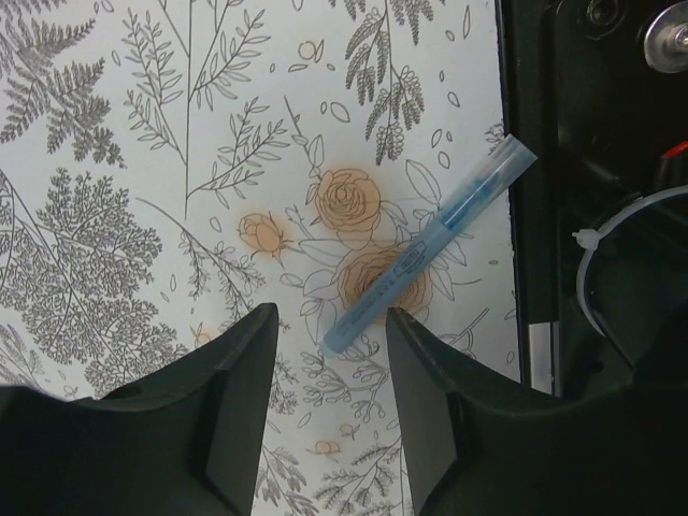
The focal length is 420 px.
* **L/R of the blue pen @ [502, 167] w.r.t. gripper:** right
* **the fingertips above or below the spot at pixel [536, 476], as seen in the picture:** above
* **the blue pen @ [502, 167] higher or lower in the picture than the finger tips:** higher
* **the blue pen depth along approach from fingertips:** 3.9 cm
